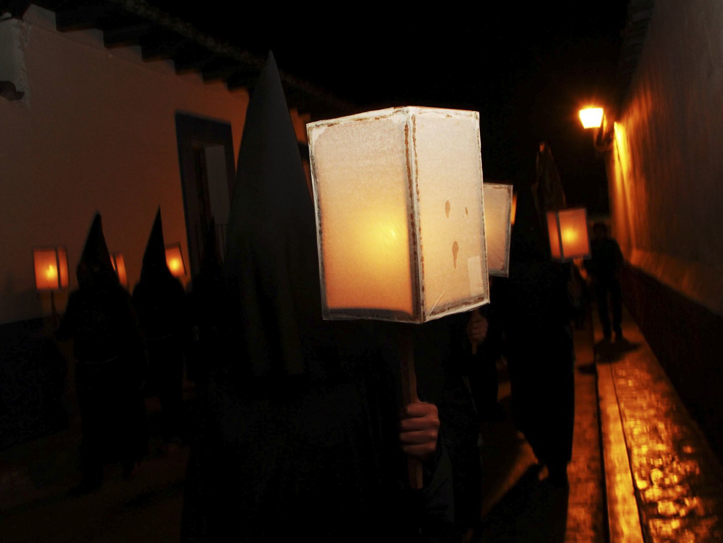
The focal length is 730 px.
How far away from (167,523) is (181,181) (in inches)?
251

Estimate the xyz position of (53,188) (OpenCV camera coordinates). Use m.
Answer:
(-3.43, -0.92, 8.04)

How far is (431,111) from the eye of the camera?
1790 mm

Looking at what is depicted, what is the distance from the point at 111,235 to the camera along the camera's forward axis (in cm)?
900

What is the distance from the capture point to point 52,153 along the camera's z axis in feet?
26.6

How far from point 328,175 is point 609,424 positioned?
5.55 m

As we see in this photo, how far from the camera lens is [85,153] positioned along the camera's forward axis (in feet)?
28.3

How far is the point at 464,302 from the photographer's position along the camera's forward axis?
187 cm

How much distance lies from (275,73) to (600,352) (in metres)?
9.03

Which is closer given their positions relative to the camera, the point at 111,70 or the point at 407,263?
the point at 407,263

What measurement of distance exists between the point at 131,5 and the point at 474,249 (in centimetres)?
734

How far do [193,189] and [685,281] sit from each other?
23.0 ft

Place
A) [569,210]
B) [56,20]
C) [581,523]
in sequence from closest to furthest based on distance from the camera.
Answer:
1. [581,523]
2. [569,210]
3. [56,20]

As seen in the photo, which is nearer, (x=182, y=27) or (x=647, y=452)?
(x=647, y=452)

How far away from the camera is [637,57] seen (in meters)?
9.61

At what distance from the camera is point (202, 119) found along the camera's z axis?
11.2m

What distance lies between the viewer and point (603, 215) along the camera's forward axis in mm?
30097

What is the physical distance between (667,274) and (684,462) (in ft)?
10.8

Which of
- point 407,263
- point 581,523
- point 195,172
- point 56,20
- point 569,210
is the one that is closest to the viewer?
point 407,263

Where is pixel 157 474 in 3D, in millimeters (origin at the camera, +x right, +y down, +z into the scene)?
(-1895, 1881, 6726)

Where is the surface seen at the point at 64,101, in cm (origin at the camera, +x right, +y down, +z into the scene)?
(-346, -198, 841)

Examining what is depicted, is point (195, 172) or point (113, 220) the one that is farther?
point (195, 172)

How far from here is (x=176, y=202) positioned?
1046 cm
